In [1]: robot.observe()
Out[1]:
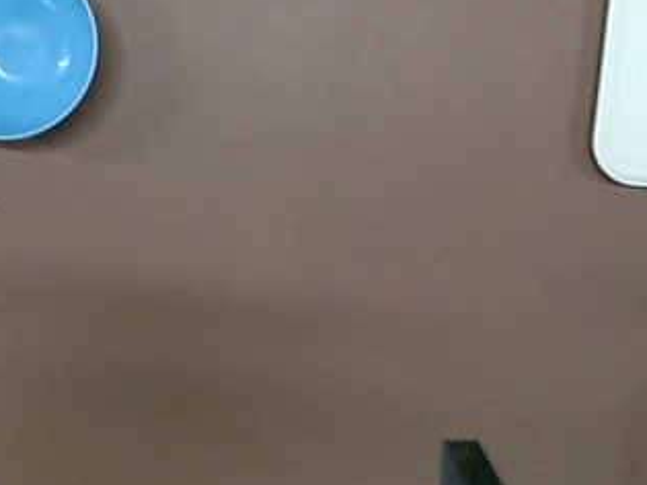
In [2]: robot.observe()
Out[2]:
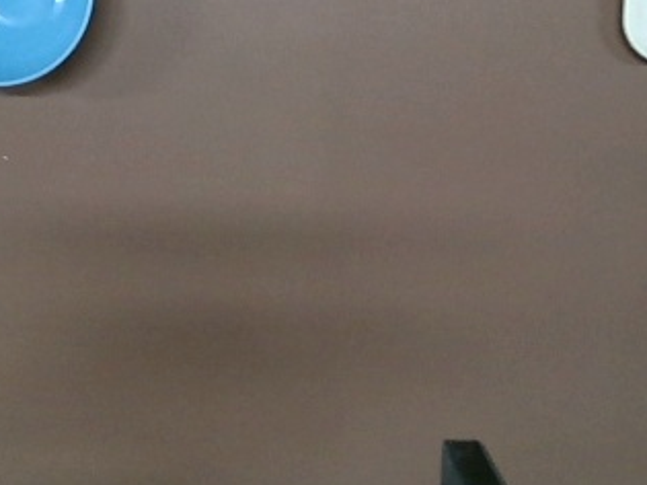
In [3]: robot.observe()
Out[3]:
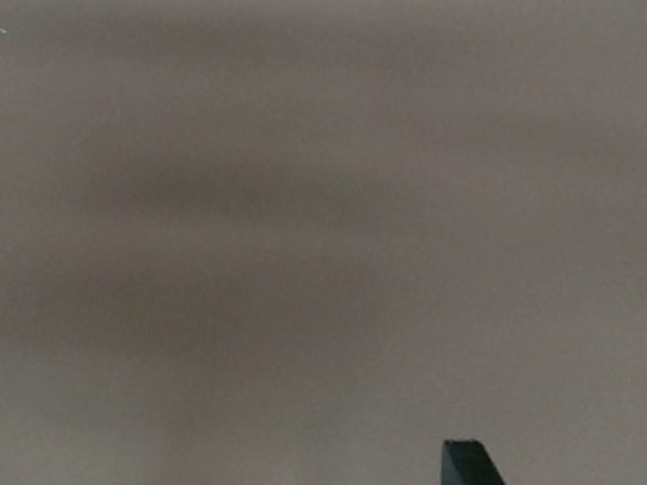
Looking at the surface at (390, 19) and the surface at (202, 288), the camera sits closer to the surface at (390, 19).
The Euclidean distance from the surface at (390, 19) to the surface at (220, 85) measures 12 centimeters.
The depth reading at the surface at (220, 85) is 50 centimeters.
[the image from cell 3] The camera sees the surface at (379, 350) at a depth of 60 centimeters.
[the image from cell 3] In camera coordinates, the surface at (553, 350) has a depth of 61 centimeters.
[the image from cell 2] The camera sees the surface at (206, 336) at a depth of 63 centimeters.
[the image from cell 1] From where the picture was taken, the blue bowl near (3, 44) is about 57 centimeters away.
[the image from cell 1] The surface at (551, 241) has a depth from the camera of 64 centimeters.
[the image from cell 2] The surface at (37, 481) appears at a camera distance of 65 centimeters.
